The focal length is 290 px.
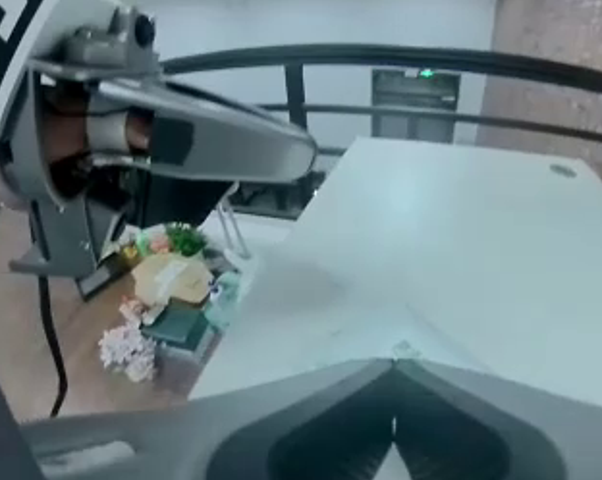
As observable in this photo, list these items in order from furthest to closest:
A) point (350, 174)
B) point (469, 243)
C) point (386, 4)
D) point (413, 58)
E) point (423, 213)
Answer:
1. point (386, 4)
2. point (413, 58)
3. point (350, 174)
4. point (423, 213)
5. point (469, 243)

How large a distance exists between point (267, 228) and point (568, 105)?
7.664 ft

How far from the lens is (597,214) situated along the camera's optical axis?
0.333 metres

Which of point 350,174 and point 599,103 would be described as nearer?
point 350,174

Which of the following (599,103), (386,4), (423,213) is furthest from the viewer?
(386,4)

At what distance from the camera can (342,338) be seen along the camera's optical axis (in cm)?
27.5

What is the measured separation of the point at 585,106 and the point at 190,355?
2627 millimetres

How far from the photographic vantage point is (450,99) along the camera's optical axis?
17.139ft

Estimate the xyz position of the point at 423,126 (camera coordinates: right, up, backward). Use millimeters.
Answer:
(2610, 2545, -5741)

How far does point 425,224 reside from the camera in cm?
40.8

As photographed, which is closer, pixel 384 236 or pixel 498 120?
pixel 384 236

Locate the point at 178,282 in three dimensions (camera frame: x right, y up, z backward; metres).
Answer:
(-0.562, -0.194, -1.372)

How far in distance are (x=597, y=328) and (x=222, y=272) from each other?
1.355 meters

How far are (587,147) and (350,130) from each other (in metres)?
5.309

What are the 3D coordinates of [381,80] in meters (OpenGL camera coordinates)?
(1.555, 3.445, -5.546)

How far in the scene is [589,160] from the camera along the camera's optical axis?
3.878 feet

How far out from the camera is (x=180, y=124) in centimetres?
12.8

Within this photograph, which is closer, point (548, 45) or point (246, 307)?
point (246, 307)

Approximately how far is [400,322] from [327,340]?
0.245 feet

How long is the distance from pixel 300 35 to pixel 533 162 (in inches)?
242.36

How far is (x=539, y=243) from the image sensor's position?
0.324 metres

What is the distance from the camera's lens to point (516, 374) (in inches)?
8.30

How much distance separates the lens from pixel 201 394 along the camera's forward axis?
271 millimetres
